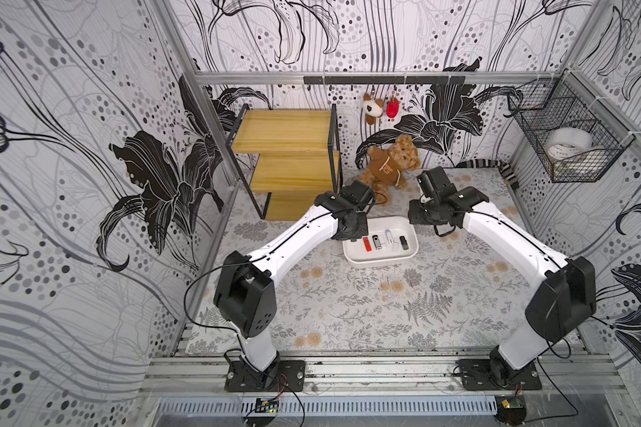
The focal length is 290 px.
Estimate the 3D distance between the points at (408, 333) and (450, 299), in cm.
16.7
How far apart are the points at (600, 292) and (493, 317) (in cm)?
30.0
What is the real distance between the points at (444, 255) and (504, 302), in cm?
22.3
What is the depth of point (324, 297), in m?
0.895
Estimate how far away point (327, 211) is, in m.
0.578
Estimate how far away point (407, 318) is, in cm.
85.0
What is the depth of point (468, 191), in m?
0.625
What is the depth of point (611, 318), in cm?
77.2
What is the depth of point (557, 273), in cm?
45.7
